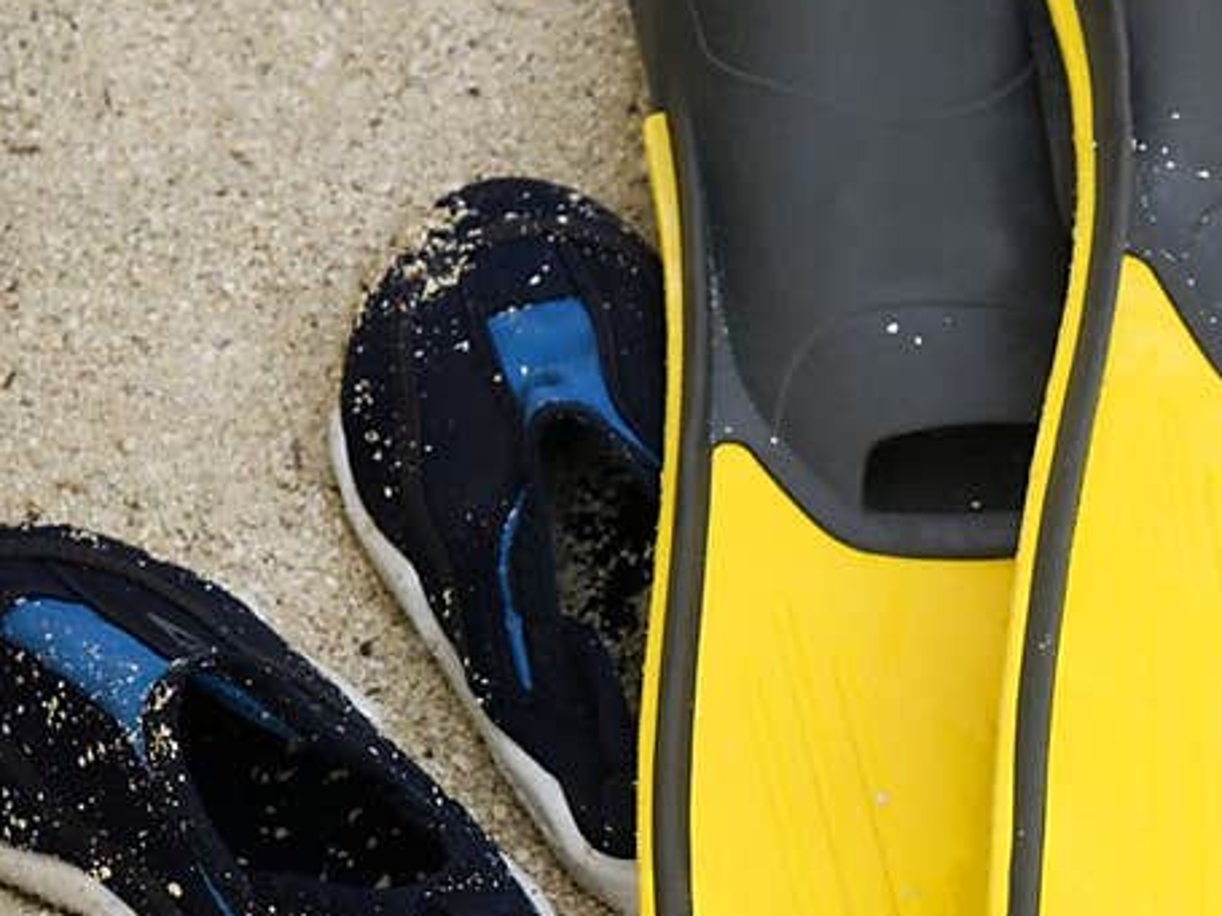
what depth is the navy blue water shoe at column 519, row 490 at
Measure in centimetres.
146.6 cm

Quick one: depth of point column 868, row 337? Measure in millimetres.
1425 mm

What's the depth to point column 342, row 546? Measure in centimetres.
150.6 cm

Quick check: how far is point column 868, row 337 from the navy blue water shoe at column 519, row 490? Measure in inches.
4.8 in

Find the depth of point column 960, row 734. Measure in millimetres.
1390 mm

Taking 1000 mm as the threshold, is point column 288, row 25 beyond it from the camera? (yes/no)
Yes

